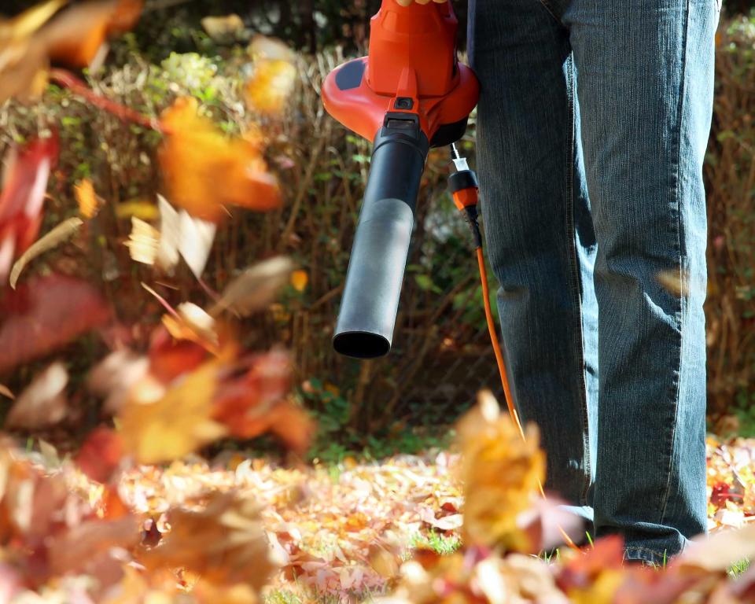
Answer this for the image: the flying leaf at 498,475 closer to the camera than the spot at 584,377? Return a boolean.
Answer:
True
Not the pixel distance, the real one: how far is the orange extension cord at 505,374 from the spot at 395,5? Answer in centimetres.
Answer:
55 cm.
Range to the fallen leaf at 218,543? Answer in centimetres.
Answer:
104 cm.
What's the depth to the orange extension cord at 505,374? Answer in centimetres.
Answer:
192 cm.
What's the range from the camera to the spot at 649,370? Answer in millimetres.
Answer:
1657 mm.
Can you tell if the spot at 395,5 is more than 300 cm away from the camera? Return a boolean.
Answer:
False
